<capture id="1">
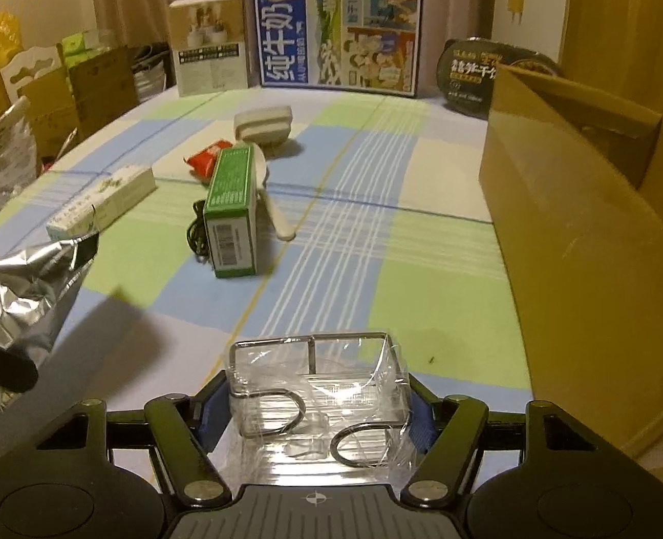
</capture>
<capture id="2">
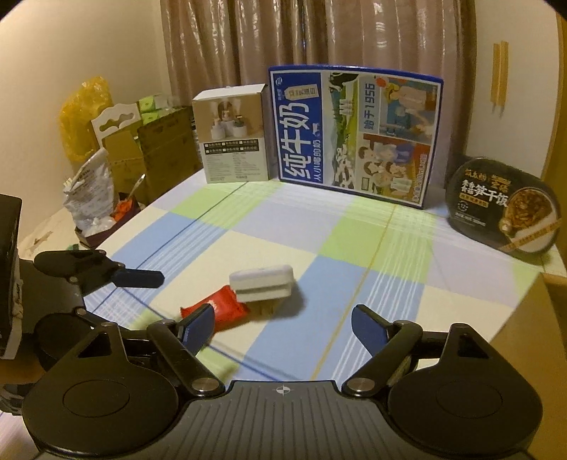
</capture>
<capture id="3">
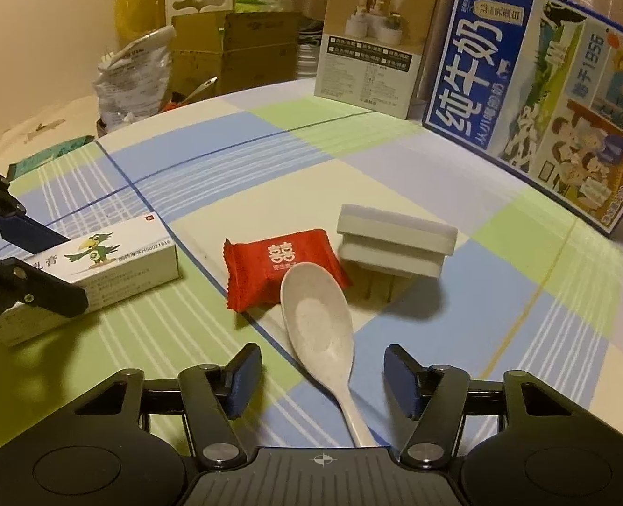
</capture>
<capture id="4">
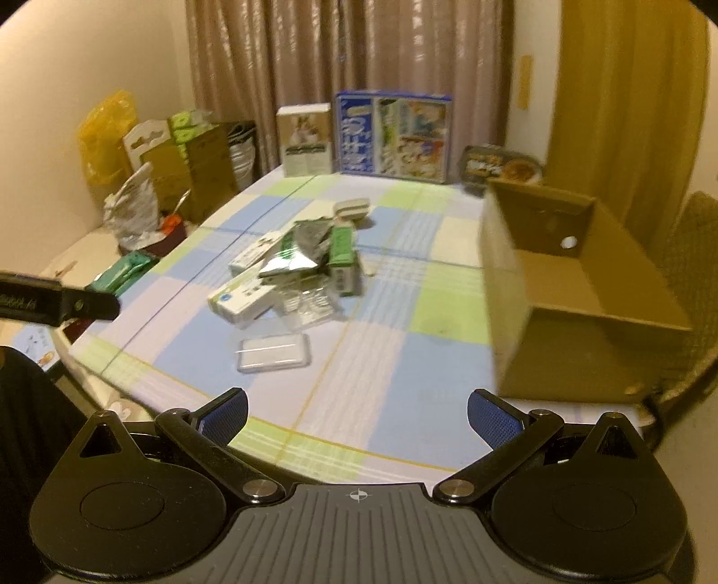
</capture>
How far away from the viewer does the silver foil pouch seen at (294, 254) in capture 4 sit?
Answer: around 18.4 inches
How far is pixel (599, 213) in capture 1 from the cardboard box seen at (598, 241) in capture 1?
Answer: around 0.5 inches
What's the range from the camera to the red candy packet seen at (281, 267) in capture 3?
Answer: around 7.3 inches
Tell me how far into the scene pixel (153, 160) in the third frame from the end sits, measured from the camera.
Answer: around 39.9 inches
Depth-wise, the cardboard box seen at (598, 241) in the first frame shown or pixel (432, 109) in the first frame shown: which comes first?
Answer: the cardboard box seen at (598, 241) in the first frame shown
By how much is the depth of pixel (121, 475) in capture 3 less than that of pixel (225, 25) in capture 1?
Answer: 19.9 inches
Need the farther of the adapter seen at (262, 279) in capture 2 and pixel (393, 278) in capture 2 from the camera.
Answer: pixel (393, 278) in capture 2
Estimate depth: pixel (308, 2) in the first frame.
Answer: around 20.2 inches
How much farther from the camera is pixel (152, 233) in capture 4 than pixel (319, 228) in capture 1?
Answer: 31.4 inches
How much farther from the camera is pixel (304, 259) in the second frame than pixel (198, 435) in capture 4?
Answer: 10.6 inches
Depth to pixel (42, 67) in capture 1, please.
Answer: around 41.1 inches
